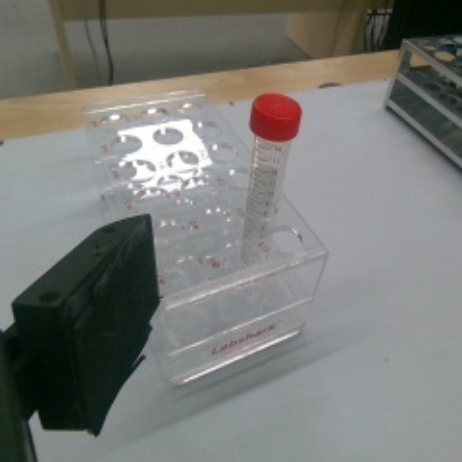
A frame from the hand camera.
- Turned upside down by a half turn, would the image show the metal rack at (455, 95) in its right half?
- No.
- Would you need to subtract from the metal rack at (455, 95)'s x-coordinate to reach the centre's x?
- Yes.
